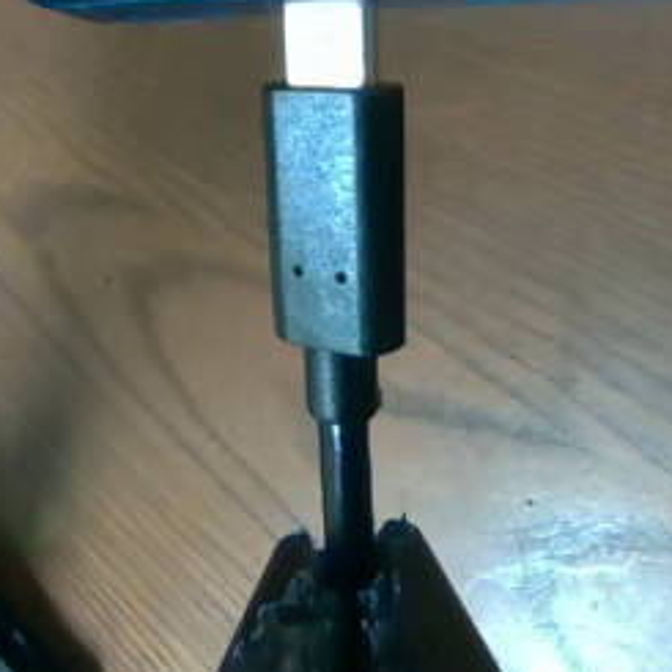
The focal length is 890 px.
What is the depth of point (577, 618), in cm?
26.9
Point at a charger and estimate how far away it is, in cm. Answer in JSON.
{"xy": [336, 240], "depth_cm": 8.5}
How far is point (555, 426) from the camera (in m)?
0.28
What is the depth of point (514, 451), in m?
0.29
